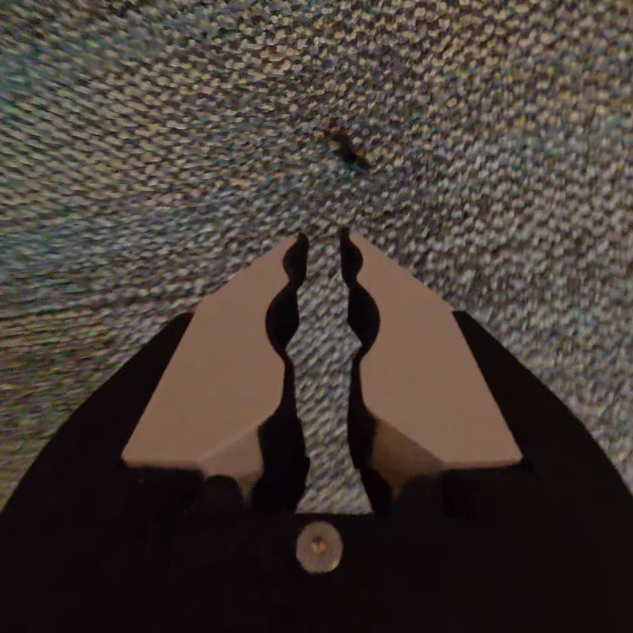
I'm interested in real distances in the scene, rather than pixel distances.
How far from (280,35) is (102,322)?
8.05 inches

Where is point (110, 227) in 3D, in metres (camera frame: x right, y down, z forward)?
(-0.127, -0.057, 0.241)

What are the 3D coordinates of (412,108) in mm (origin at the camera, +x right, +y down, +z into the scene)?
(49, -109, 192)

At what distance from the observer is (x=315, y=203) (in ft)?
0.703

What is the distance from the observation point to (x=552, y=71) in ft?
0.578

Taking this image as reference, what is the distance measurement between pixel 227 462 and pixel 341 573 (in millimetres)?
25

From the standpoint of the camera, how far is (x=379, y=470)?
0.077 metres

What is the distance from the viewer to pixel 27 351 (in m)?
0.278

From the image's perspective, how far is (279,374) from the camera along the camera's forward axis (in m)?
0.080

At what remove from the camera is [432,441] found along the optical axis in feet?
0.225

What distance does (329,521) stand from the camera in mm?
56

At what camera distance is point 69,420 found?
73mm

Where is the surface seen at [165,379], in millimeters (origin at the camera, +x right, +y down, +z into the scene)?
(-29, 12, 79)

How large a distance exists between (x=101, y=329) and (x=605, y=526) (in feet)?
0.901

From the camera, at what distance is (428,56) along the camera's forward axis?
0.601 ft

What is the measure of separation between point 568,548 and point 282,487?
0.722 ft
